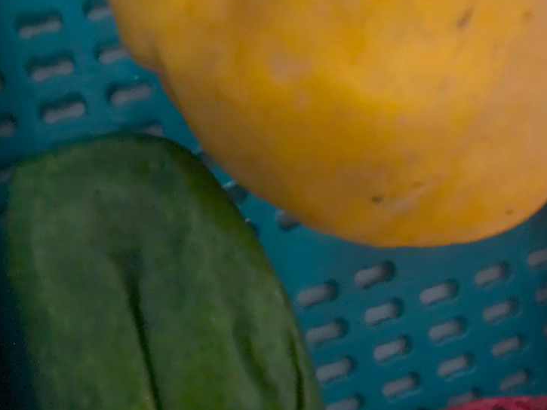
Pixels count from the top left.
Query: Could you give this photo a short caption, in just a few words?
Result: Yellow and green produce in a teal basket
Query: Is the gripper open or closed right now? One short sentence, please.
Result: I can't tell, because no gripper fingers are visible in the photo.
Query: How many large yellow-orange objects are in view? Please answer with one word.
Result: One
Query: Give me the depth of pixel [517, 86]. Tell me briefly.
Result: Pixel [517, 86] sits about 2.5 inches away.
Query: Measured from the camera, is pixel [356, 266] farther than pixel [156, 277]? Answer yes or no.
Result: yes
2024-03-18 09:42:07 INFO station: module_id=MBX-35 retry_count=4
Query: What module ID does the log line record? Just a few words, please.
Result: MBX-35
